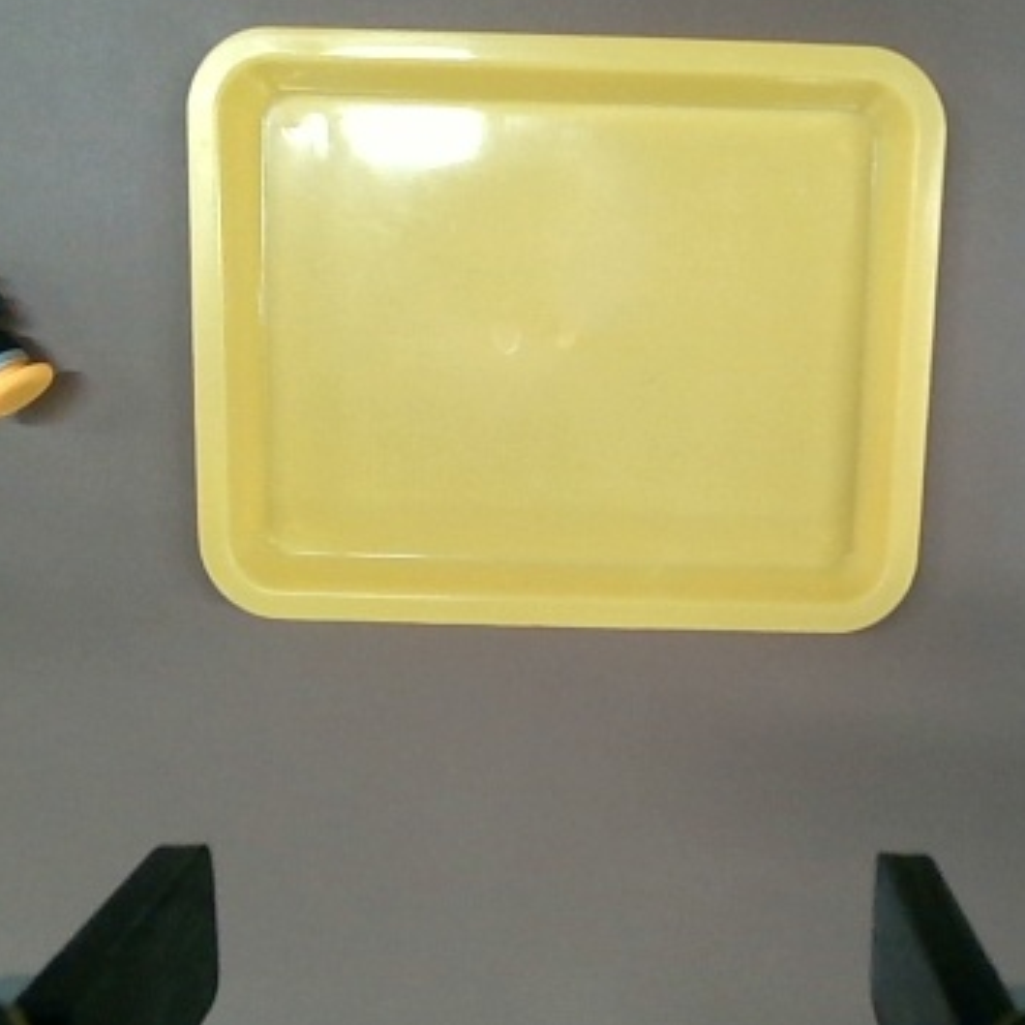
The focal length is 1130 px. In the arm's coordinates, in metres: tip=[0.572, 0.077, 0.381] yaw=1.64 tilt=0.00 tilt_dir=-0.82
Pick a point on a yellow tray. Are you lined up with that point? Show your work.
Yellow tray: pixel (567, 312)
Spot straight below the gripper: (599, 499)
Gap right in the picture ≈ -0.014 m
Gap up in the picture ≈ 0.090 m
Picture right, in the arm's axes = (cos(yaw), sin(yaw)) = (cos(1.64), sin(1.64)) = (-0.069, 0.998)
Picture up, in the arm's axes = (-sin(yaw), cos(yaw)) = (-0.998, -0.069)
Move = gap right * picture right + gap up * picture up = -0.014 * (-0.069, 0.998) + 0.090 * (-0.998, -0.069) = (-0.089, -0.020) m
Target = tip + move = (0.572, 0.077) + (-0.089, -0.020) = (0.483, 0.057) m
Distance to move = sqrt((-0.089)^2 + (-0.020)^2) = 0.091 m
Lined up (within 0.02 m)? 0.091 >= 0.02, so no
